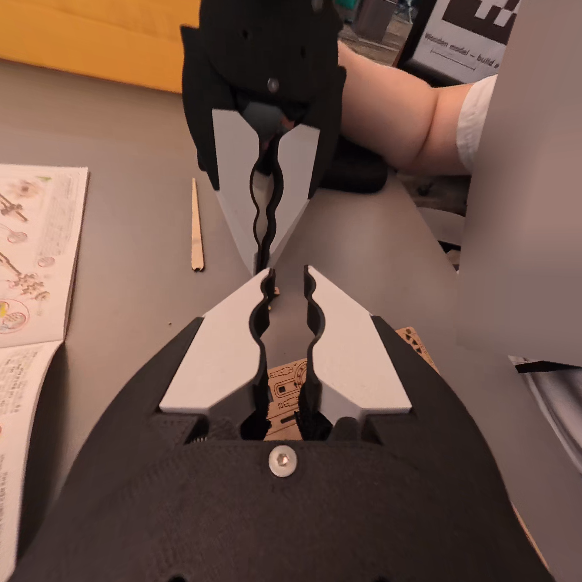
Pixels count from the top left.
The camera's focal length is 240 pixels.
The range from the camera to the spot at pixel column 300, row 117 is 14.6 centimetres.
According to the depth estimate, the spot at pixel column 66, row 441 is 12.4 centimetres from the camera.
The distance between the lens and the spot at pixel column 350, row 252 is 24.3 centimetres.
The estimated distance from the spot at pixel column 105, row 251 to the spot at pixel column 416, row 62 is 73.7 centimetres.
